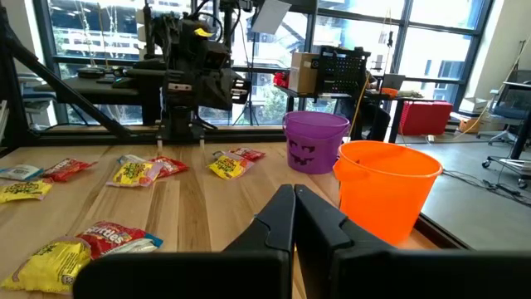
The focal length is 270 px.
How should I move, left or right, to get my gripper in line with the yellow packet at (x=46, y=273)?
left
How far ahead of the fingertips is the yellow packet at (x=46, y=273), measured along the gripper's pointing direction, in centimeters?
11
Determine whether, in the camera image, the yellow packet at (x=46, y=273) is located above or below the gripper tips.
below
